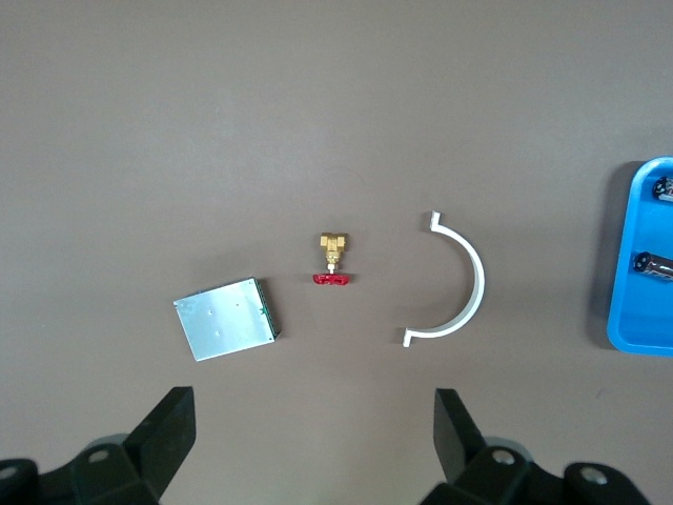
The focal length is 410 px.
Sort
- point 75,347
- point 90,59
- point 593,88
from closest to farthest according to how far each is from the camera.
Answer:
point 593,88 < point 90,59 < point 75,347

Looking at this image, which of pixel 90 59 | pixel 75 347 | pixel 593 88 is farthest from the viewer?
pixel 75 347

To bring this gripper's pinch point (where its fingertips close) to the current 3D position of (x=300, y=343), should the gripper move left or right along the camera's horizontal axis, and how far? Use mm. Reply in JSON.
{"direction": "left", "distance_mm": 51}

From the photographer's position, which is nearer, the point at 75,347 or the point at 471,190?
the point at 471,190

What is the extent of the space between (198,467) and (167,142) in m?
0.534

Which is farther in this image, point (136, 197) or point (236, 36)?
point (136, 197)

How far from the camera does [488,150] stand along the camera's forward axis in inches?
21.98

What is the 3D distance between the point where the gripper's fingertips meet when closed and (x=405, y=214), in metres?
0.449

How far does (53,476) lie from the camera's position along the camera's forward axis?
0.105 m

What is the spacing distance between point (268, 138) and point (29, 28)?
0.383 meters

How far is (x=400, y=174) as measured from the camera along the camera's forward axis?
0.575m

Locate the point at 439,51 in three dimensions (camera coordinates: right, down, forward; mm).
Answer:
(133, -276, 543)

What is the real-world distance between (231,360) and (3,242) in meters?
0.414

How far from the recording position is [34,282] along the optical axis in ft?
2.154

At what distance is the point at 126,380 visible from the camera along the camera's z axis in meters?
0.671

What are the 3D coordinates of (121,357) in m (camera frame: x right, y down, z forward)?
(-0.359, 0.165, 0.665)

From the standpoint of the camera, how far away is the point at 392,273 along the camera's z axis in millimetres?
599

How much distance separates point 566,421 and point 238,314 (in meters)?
0.518

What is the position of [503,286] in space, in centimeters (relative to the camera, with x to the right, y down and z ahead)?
(23.6, 4.3, 58.7)

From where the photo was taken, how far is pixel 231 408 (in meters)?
0.661

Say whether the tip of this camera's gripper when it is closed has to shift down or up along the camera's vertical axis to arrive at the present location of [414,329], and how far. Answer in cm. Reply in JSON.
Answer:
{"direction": "down", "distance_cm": 4.5}

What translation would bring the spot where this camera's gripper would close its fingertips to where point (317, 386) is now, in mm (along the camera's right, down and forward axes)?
(-26, 142, 477)

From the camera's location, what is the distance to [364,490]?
2.177 ft

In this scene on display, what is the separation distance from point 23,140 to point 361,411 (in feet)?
2.192

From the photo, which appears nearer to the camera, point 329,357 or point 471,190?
point 471,190

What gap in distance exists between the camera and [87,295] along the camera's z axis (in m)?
0.652

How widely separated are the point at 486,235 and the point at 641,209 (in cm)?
20.7
